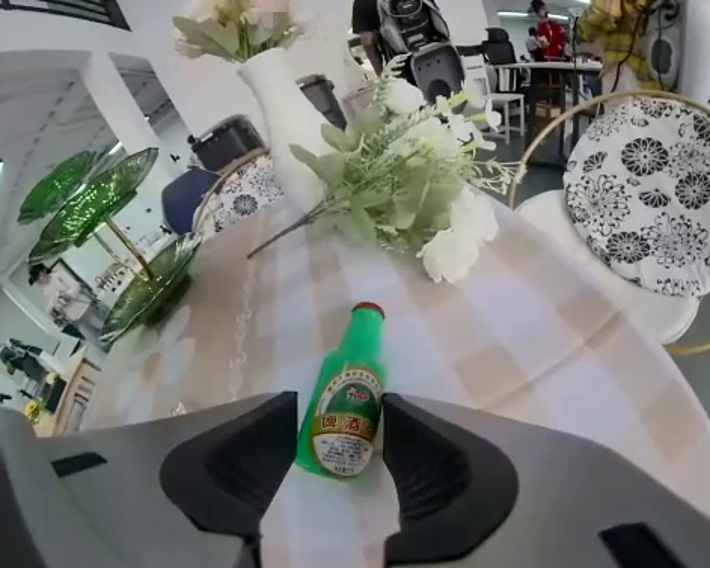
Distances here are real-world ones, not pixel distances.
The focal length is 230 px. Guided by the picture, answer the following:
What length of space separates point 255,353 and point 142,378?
0.626 ft

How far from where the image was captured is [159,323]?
0.909 feet

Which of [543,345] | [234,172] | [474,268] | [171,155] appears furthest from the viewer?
[171,155]

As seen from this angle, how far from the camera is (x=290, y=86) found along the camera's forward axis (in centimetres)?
19.5

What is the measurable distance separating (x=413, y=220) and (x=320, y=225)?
0.141 metres

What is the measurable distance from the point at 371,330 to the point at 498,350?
0.071m

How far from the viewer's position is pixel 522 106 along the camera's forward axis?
5.421 feet

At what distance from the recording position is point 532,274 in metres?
0.132

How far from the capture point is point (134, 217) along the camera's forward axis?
3.758m

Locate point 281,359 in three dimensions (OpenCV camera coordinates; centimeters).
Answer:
(-5.5, 5.7, 16.2)

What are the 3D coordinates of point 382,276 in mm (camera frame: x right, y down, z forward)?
(22, -6, 182)

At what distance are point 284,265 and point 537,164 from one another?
2073mm

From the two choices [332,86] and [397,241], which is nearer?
[397,241]

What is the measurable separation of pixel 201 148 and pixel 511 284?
2.401 meters

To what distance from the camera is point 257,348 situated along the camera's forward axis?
178 mm

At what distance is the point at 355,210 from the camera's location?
7.85 inches

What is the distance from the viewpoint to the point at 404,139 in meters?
0.164

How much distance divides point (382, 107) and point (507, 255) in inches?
6.06

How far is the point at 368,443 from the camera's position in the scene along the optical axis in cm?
9.2

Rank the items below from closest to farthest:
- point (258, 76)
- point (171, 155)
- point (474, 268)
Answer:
point (474, 268), point (258, 76), point (171, 155)

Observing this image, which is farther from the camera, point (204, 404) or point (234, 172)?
point (234, 172)

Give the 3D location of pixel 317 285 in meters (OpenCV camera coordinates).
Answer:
(-0.034, 0.001, 0.204)

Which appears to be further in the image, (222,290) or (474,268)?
(222,290)
